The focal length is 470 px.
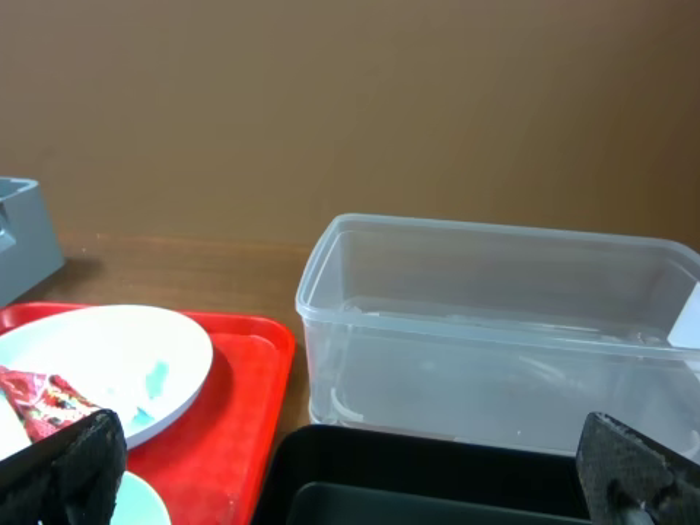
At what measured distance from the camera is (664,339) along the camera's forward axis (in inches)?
16.27

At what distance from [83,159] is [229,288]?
11.22 inches

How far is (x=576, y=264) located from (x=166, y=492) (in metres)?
0.375

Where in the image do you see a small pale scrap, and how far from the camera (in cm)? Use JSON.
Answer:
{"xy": [155, 382], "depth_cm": 37.0}

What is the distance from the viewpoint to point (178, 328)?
0.419 m

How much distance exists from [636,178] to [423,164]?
253 mm

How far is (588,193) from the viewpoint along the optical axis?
57.3 cm

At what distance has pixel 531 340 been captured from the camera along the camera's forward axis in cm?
27.6

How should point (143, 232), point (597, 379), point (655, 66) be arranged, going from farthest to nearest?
point (143, 232), point (655, 66), point (597, 379)

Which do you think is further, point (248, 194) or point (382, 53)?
point (248, 194)

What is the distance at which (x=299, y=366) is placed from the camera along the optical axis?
0.405 meters

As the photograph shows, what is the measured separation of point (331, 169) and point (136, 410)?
36.2cm

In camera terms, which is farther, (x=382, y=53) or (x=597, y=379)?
(x=382, y=53)

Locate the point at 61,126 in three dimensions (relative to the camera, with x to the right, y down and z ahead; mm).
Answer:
(-368, -175, 601)

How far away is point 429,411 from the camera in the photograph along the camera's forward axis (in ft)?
1.049

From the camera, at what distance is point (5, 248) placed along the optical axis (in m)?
0.480

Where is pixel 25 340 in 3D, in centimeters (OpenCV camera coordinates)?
(-27.1, 6.5, 39.3)

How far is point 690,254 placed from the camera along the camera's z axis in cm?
39.2
